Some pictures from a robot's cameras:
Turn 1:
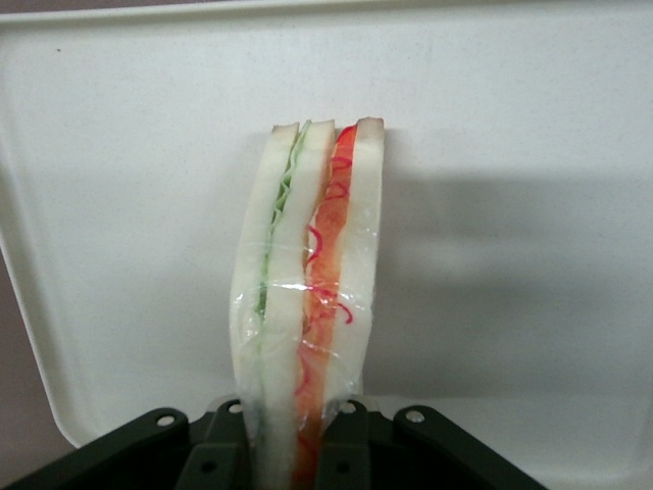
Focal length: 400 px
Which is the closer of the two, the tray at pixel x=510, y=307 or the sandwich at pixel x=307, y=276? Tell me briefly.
It's the sandwich.
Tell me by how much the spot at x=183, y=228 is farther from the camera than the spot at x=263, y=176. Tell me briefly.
Around 2.4 inches deeper.
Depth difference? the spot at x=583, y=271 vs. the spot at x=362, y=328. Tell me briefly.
Around 2.8 inches deeper.
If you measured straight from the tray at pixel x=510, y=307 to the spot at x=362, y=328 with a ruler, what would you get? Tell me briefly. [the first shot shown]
Looks like 4.7 inches.
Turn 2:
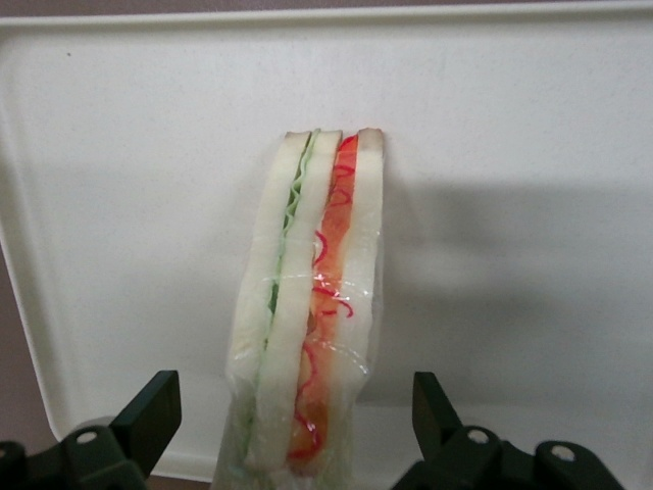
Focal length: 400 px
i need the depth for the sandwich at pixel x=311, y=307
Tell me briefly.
5.3 inches.
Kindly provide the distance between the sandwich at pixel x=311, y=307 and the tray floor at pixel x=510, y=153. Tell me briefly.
approx 4.6 inches
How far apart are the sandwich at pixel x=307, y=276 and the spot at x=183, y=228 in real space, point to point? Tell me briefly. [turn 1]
Close to 4.5 inches.
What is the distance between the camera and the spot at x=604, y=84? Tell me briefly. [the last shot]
It's roughly 6.4 inches from the lens.
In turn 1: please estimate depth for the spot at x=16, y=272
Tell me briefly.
That's 9.1 inches.
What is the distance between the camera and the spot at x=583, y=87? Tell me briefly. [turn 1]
Roughly 6.7 inches.
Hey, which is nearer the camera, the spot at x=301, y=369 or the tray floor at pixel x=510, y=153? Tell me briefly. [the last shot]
Closer: the spot at x=301, y=369
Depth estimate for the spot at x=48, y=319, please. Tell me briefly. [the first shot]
About 9.7 inches.
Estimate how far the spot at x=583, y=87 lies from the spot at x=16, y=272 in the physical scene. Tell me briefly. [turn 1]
Best guess: 12.3 inches.
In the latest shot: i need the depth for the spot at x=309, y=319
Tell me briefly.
About 5.2 inches.
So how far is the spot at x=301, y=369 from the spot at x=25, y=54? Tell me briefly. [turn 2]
Looks like 8.1 inches.
